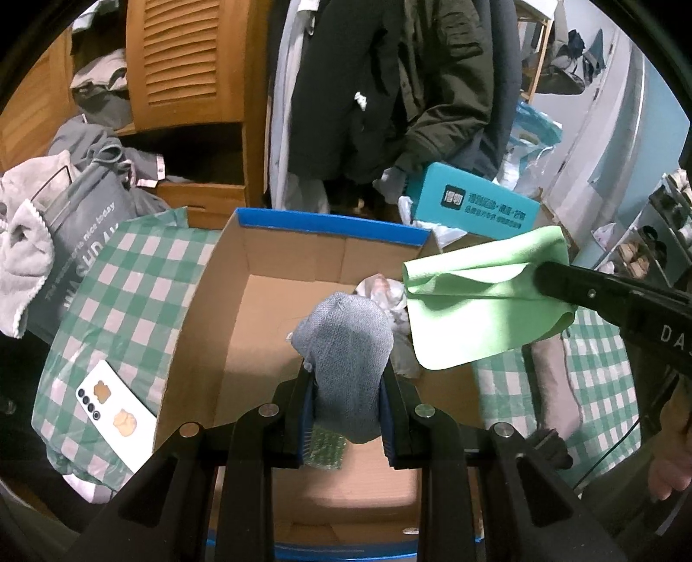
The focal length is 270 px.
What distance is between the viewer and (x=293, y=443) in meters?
0.07

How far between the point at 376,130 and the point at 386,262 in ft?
1.17

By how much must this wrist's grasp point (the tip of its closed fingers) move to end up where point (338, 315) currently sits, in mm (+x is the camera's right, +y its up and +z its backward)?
(-2, 26, 34)

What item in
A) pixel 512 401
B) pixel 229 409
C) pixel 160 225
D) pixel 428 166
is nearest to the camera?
pixel 229 409

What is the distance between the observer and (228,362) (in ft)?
0.90

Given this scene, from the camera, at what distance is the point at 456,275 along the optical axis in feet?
0.36

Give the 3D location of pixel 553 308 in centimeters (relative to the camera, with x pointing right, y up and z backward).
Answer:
(11.8, -1.0, -11.5)

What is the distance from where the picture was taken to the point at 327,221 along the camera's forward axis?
11.04 inches

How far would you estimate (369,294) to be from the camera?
32.9 cm

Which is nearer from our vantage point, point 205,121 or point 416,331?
point 416,331

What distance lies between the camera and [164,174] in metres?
0.67

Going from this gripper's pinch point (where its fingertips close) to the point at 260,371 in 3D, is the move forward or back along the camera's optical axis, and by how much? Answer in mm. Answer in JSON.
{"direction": "forward", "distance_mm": 146}

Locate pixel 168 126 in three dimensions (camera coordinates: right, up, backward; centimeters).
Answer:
(-49.9, 46.5, -51.7)

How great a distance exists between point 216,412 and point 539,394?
0.45 metres

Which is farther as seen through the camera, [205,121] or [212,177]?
[212,177]

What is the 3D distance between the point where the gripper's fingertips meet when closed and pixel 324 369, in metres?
0.04

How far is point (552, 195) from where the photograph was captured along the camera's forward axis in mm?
1430

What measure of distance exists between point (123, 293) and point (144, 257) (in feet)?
0.23

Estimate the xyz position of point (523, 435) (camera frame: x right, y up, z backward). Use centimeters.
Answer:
(24.9, -20.0, -26.5)

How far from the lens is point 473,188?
0.51 metres

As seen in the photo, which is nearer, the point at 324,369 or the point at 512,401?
the point at 324,369

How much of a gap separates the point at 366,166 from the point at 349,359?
55.6 centimetres

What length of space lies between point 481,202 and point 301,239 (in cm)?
45.3

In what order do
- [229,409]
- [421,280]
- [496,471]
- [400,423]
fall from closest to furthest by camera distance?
[496,471], [400,423], [421,280], [229,409]

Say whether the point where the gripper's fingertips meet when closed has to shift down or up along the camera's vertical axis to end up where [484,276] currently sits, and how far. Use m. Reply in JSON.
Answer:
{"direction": "up", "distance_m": 0.042}

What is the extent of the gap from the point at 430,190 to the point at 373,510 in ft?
1.85

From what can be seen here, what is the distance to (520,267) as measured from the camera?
0.375ft
